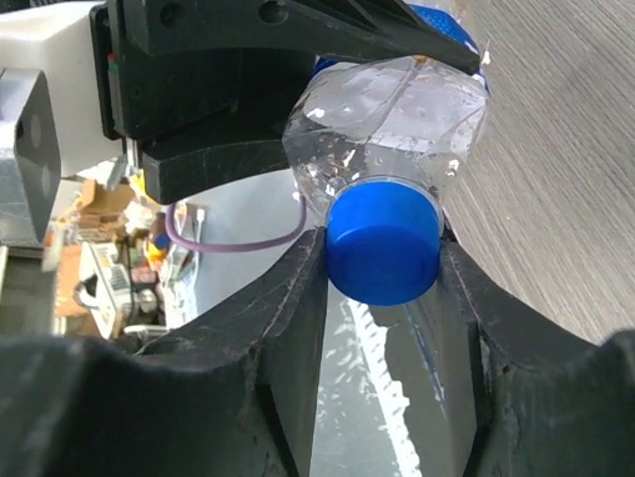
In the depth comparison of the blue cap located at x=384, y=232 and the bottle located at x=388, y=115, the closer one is the blue cap.
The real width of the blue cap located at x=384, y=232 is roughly 2.8 cm.
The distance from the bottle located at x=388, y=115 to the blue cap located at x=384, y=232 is 5.7 cm.
